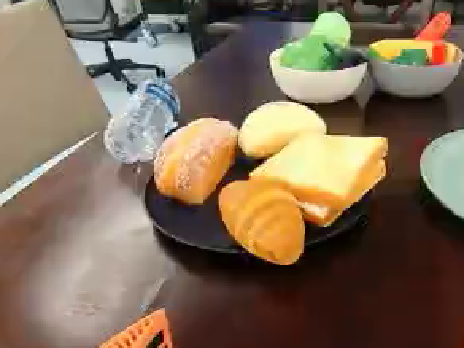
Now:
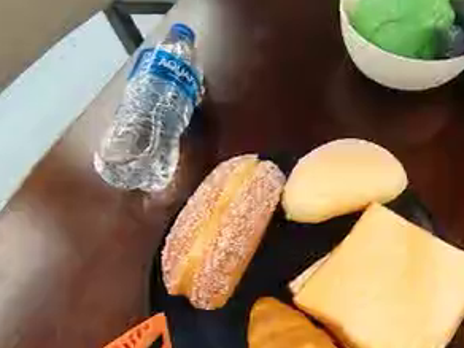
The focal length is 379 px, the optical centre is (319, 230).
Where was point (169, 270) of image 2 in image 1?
[159, 167]
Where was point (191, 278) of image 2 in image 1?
[175, 168]
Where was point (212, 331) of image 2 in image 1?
[192, 213]
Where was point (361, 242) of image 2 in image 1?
[294, 145]
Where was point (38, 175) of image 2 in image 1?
[60, 164]
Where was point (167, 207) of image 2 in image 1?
hidden
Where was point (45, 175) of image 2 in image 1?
[65, 164]
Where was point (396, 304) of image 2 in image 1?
[321, 163]
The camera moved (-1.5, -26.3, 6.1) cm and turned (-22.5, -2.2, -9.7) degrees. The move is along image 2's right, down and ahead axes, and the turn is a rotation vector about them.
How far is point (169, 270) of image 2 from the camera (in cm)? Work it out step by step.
Same point in image 1: (159, 167)
Lens distortion: small
Without the rotation = (159, 167) rotated by (22.5, 2.2, 9.7) degrees = (178, -35)
Disparity in y = -35 - 270 = -305 px
Pixels from centre = -35 - 230 = -265 px
Depth = (focal length * move down - pixels from centre * move ahead) / disparity = (379 * (-26.3) - (-265) * 6.1) / (-305) = (-9967.7 - (-1616.5)) / (-305) = -8351.2 / (-305) = 27.4 cm
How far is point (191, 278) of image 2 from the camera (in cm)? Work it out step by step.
Same point in image 1: (175, 168)
Lens distortion: small
Without the rotation = (175, 168) rotated by (22.5, 2.2, 9.7) degrees = (196, -30)
Disparity in y = -30 - 278 = -308 px
Pixels from centre = -30 - 230 = -260 px
Depth = (focal length * move down - pixels from centre * move ahead) / disparity = (379 * (-26.3) - (-260) * 6.1) / (-308) = (-9967.7 - (-1586)) / (-308) = -8381.7 / (-308) = 27.2 cm
